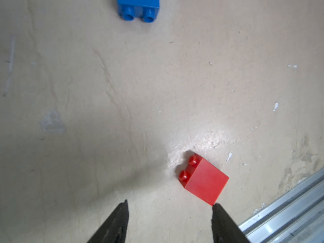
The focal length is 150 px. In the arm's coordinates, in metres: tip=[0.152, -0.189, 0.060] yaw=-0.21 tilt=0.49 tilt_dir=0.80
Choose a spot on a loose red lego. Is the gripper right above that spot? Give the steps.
Loose red lego: at (203, 181)
Spot straight below the gripper: (154, 181)
Gap right in the picture ≈ 0.044 m
Gap up in the picture ≈ 0.002 m
Picture right, in the arm's axes = (cos(yaw), sin(yaw)) = (cos(-0.21), sin(-0.21)) = (0.978, -0.208)
Picture up, in the arm's axes = (-sin(yaw), cos(yaw)) = (0.208, 0.978)
Move = gap right × picture right + gap up × picture up = 0.044 × (0.978, -0.208) + 0.002 × (0.208, 0.978) = (0.043, -0.007) m
Goal = tip + move = (0.152, -0.189) + (0.043, -0.007) = (0.195, -0.196) m
Distance to move = √(0.043² + (-0.007)²) = 0.044 m
Lined up (within 0.02 m)? 0.044 ≥ 0.02, so no
